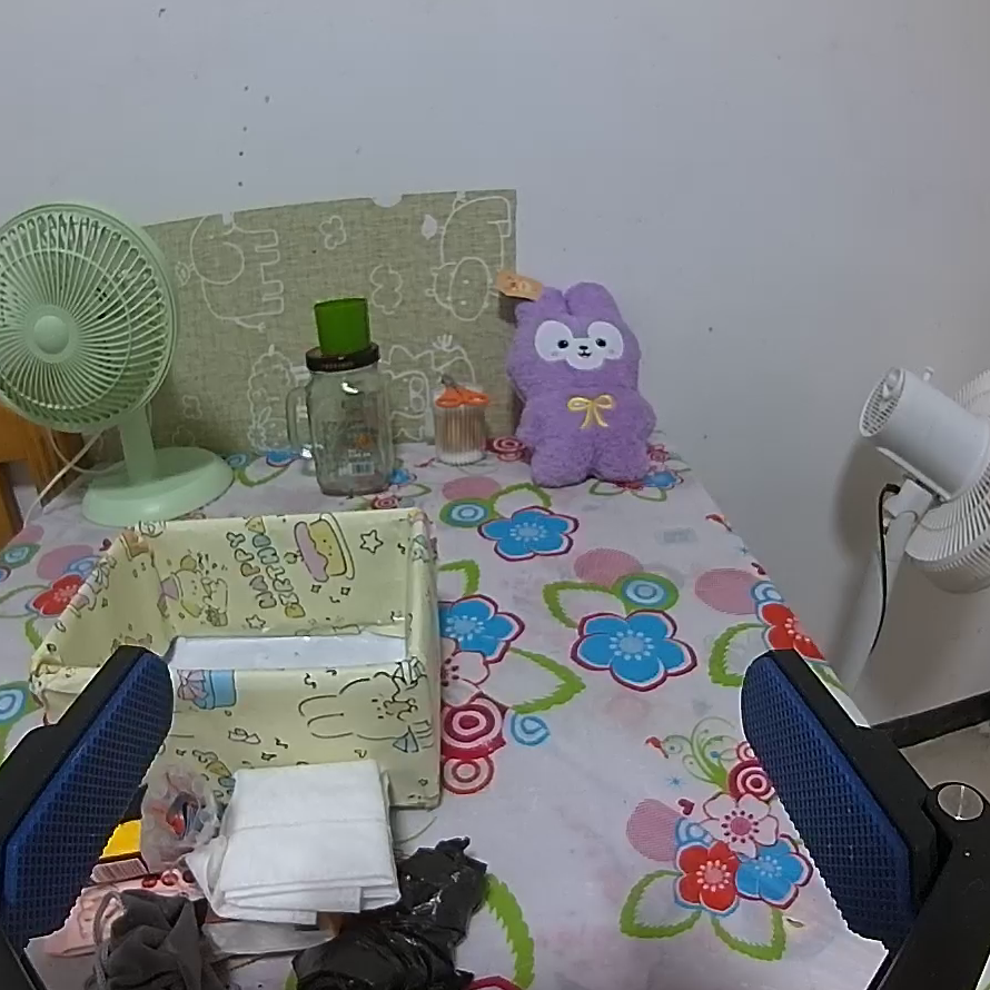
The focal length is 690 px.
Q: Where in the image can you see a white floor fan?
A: (974, 475)
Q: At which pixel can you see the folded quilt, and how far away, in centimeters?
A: No folded quilt visible.
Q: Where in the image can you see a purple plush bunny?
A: (580, 392)
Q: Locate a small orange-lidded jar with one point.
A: (463, 425)
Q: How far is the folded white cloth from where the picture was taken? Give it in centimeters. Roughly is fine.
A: Roughly 23 cm.
